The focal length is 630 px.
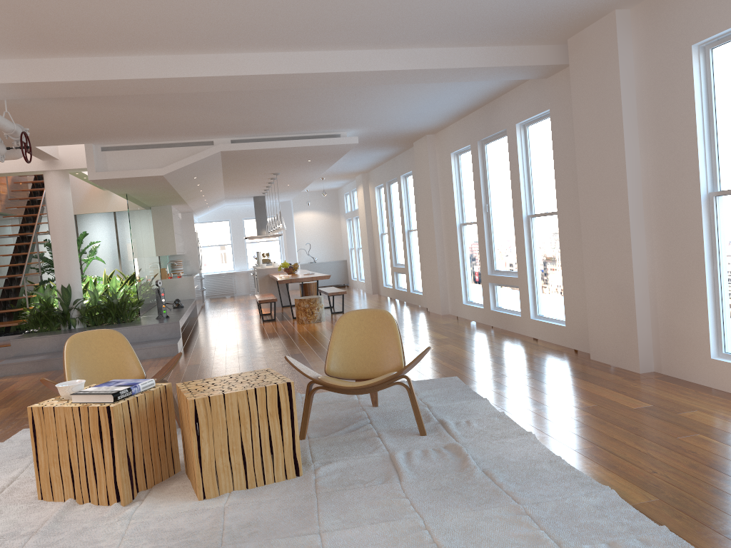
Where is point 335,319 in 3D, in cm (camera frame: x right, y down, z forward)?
(-48, 73, 1024)

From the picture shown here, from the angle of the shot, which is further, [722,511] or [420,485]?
[420,485]

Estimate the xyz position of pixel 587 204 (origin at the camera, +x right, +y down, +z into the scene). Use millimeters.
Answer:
(1900, -597, 5427)

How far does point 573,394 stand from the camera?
14.8 ft

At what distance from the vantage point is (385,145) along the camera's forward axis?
10077 millimetres

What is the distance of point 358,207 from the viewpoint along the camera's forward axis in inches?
579

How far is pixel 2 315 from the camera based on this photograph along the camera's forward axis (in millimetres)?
9277

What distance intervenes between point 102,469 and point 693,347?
392 centimetres

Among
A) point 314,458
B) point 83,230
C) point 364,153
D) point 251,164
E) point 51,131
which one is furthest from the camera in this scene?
point 83,230

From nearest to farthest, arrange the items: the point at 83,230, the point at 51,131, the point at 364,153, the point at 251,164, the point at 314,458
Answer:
1. the point at 314,458
2. the point at 51,131
3. the point at 251,164
4. the point at 364,153
5. the point at 83,230

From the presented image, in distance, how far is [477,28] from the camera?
494cm

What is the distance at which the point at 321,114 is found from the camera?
7245 mm

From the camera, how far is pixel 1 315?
9.25 metres

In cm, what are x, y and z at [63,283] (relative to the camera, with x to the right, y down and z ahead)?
(-420, 13, 879)

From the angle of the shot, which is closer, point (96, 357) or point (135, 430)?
point (135, 430)

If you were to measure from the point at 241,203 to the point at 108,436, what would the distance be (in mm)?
14262

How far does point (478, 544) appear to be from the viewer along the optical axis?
248cm

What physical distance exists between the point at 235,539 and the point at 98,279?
406 inches

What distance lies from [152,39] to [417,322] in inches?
217

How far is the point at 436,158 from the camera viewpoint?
946 centimetres

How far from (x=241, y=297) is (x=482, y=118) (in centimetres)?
1085

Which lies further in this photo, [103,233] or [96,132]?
[103,233]

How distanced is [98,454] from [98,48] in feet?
9.82
